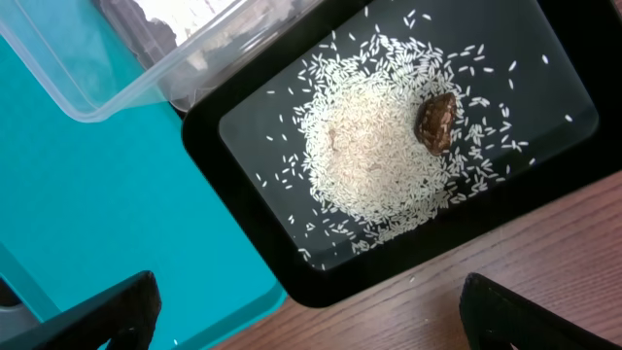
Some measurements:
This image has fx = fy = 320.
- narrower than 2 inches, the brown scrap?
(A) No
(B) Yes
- B
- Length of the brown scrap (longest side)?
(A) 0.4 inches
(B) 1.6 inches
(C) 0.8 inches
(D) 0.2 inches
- B
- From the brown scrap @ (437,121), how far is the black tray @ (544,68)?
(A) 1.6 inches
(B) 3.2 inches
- B
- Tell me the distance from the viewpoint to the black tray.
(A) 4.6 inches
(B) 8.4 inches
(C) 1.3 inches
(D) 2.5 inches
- B
